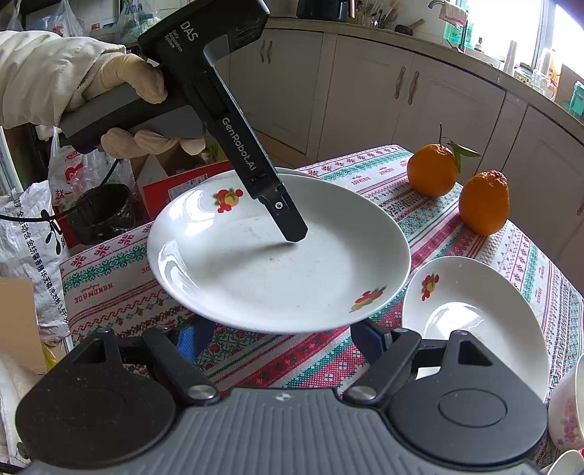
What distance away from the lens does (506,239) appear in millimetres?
321

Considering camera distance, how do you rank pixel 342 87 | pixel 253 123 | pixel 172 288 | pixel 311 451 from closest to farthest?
pixel 311 451
pixel 172 288
pixel 342 87
pixel 253 123

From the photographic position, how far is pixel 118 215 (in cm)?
69.4

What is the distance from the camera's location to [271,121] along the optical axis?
148.6 centimetres

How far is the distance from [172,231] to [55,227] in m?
0.732

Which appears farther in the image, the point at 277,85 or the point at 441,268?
the point at 277,85

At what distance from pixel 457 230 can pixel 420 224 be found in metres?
0.066

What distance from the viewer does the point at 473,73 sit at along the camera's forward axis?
1.949ft

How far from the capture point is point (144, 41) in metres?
0.115

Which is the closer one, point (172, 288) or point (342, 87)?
point (172, 288)

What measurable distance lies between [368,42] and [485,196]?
94.1 centimetres

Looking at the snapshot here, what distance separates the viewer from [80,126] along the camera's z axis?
6.10 inches

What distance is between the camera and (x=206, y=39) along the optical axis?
0.402 ft

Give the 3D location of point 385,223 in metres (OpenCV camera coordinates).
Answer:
(0.069, -0.019, 0.174)

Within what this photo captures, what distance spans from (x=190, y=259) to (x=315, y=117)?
128.5 cm

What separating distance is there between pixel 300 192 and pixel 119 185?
84.8 centimetres

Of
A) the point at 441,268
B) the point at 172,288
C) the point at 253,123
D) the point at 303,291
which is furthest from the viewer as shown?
the point at 253,123

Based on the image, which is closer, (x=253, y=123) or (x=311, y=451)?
(x=311, y=451)

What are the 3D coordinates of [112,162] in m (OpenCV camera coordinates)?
(-0.678, -0.356, 0.885)

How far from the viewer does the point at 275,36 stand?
3.657 feet

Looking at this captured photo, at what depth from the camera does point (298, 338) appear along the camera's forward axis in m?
0.196

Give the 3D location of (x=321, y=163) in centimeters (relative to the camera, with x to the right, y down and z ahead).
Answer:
(5.6, -13.1, 38.9)

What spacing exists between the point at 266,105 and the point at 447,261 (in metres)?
1.526
